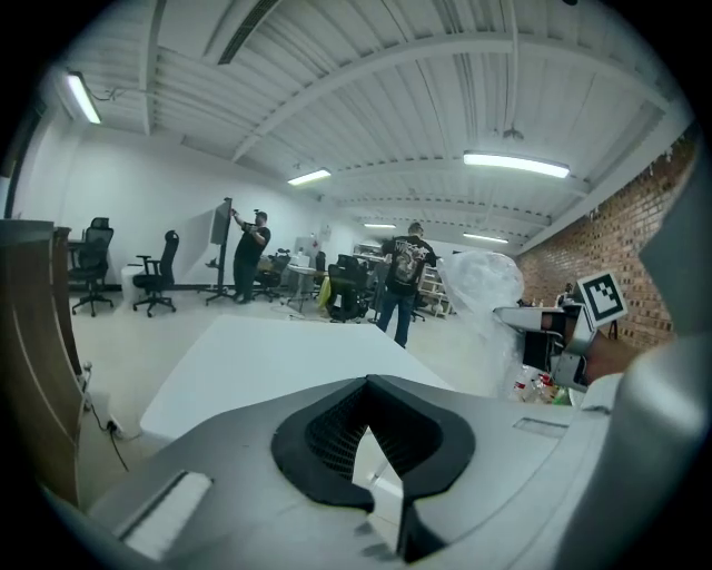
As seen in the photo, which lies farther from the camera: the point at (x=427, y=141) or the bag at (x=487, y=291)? point at (x=427, y=141)
